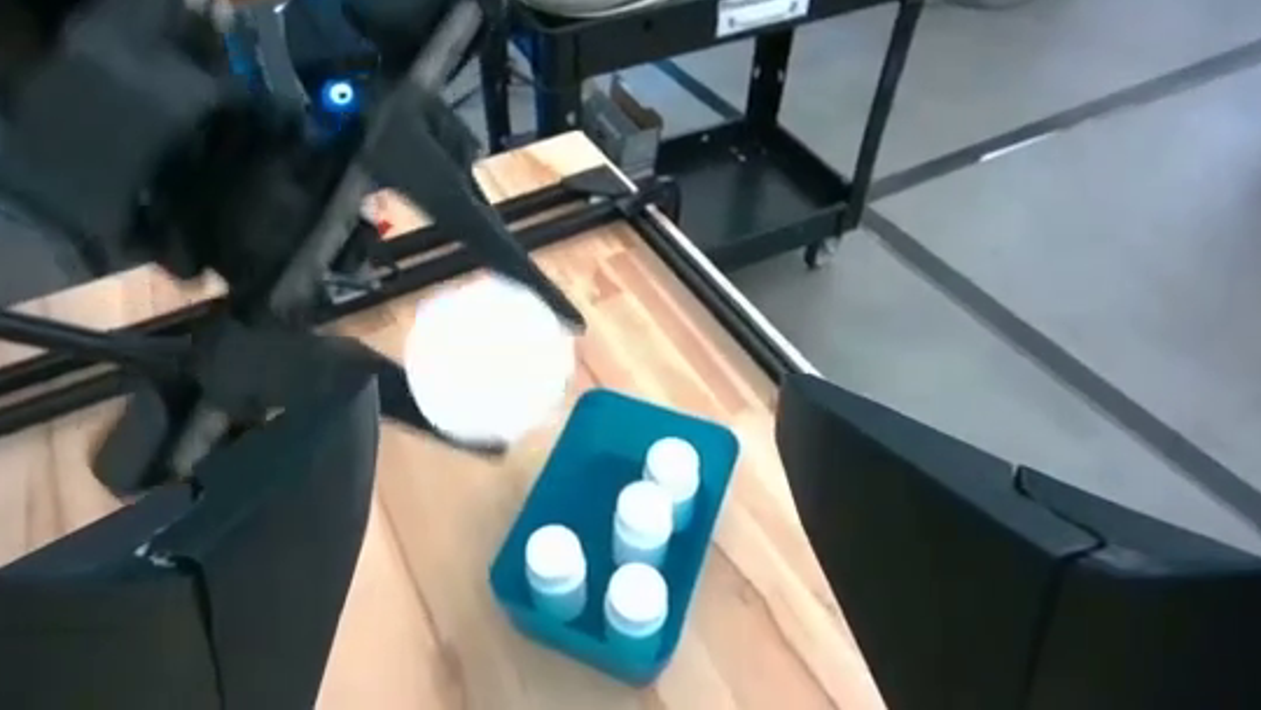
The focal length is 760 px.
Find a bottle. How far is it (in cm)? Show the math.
Position in the image: (556, 554)
Opposite edges: (526, 572), (584, 572)
Apparent span = 584 − 526 = 58 px
Physical span ≈ 3.8 cm
Distance from the camera = focal length × physical span / apparent span = 760 × 3.8 / 58 = 49.8 cm
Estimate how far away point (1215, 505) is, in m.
1.46
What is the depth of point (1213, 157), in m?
2.23
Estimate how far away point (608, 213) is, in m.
0.85
